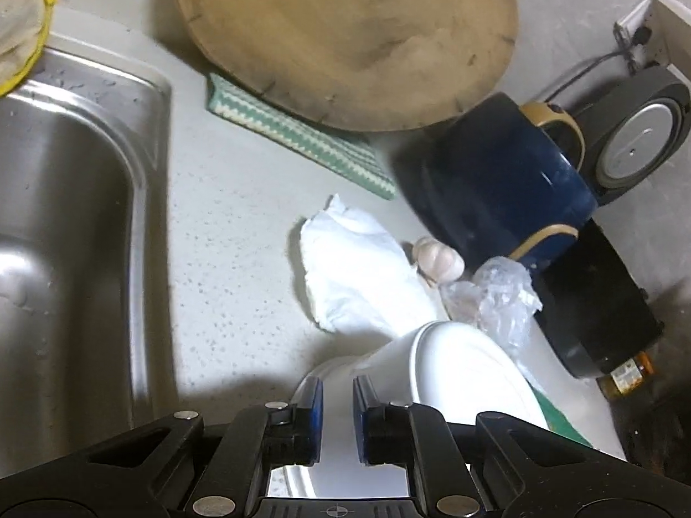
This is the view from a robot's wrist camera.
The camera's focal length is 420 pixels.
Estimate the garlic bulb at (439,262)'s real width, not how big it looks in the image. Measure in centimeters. about 4.9cm
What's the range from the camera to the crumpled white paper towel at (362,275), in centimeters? about 31.0cm
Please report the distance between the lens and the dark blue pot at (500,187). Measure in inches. about 16.4in
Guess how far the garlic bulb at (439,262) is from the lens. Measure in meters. about 0.366m
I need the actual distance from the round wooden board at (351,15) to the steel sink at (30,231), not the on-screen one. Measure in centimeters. about 36.9cm
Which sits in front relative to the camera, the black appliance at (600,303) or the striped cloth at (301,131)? the striped cloth
